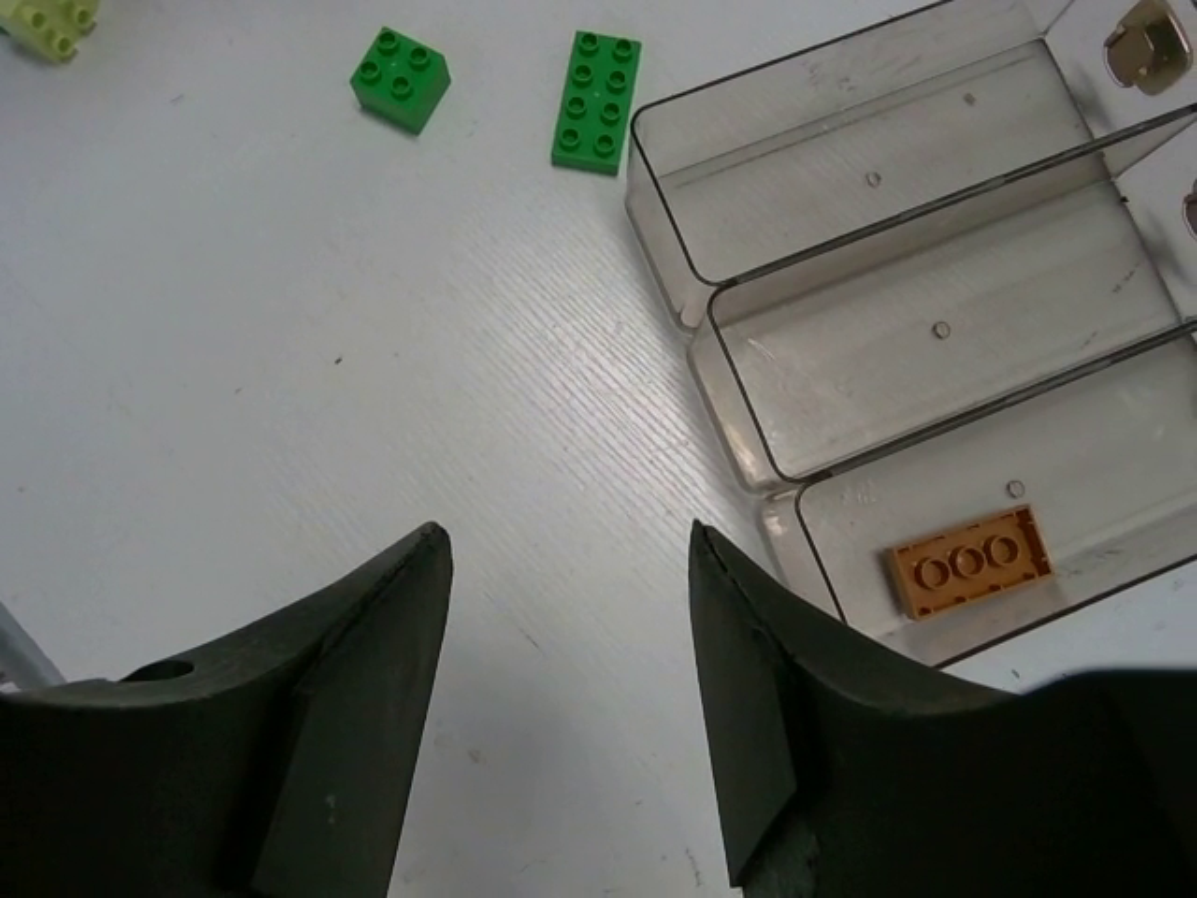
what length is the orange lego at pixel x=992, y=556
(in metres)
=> Around 0.067 metres, longest side.
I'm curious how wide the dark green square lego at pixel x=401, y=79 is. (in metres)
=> It's about 0.035 metres across.
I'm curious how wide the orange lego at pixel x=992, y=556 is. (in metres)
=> Maybe 0.031 metres.
